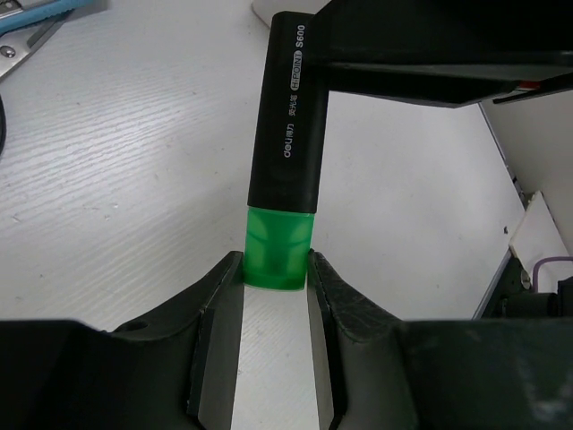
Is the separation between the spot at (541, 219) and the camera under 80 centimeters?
yes
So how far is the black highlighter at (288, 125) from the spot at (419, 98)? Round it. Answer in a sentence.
I get 7 centimeters.
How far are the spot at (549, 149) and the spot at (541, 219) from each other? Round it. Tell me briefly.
Approximately 12 centimeters.
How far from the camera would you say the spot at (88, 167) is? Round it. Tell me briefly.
21 centimeters.
